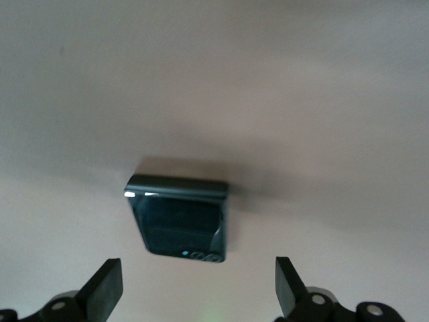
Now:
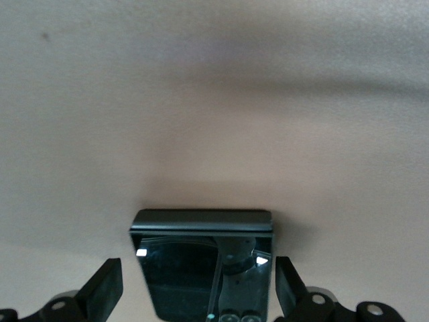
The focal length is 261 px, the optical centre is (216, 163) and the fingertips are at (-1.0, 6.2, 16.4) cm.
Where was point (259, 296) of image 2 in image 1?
[219, 241]
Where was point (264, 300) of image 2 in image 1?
[222, 244]
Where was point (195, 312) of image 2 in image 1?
[174, 249]
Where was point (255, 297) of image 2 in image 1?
[216, 241]
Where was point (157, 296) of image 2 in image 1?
[146, 235]
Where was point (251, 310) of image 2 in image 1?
[215, 250]
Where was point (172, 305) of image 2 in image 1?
[158, 242]
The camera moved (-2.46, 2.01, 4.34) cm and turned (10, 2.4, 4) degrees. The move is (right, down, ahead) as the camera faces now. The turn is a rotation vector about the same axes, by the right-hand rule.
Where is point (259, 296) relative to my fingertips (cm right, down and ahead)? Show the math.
Same point in image 1: (219, 241)
Lens distortion: small
Corrected for the turn = (219, 241) rotated by (-10, -2.4, -4) degrees = (215, 294)
Parallax in x = 215 − 259 = -44 px
Pixels from centre = 215 − 216 = -1 px
Depth = (focal length × move right − pixels from centre × move ahead) / parallax = (261 × (-2.46) − (-1) × 4.34) / (-44) = (-642.06 − (-4.34)) / (-44) = -637.72 / (-44) = 14.5 cm
Right of the camera = (x − centre x) × depth / focal length = (259 − 216) × 14.5 / 261 = 2.4 cm
Down from the camera = (y − centre y) × depth / focal length = (296 − 163) × 14.5 / 261 = 7.4 cm
Offset = (right, down, depth) − fingertips = (2.4, 7.4, 14.5) − (-1.0, 6.2, 16.4) = (3.4, 1.2, -1.9) cm
Would closing now pinch that exact spot? maybe
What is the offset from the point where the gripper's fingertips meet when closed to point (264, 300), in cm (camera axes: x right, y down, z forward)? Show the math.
Same point in image 1: (222, 244)
Lens distortion: small
Corrected for the turn = (222, 244) rotated by (-10, -2.4, -4) degrees = (219, 297)
Parallax in x = 219 − 264 = -45 px
Pixels from centre = 219 − 216 = 3 px
Depth = (focal length × move right − pixels from centre × move ahead) / parallax = (261 × (-2.46) − 3 × 4.34) / (-45) = (-642.06 − 13.02) / (-45) = -655.08 / (-45) = 14.6 cm
Right of the camera = (x − centre x) × depth / focal length = (264 − 216) × 14.6 / 261 = 2.7 cm
Down from the camera = (y − centre y) × depth / focal length = (300 − 163) × 14.6 / 261 = 7.7 cm
Offset = (right, down, depth) − fingertips = (2.7, 7.7, 14.6) − (-1.0, 6.2, 16.4) = (3.7, 1.5, -1.8) cm
Would closing now pinch that exact spot? maybe
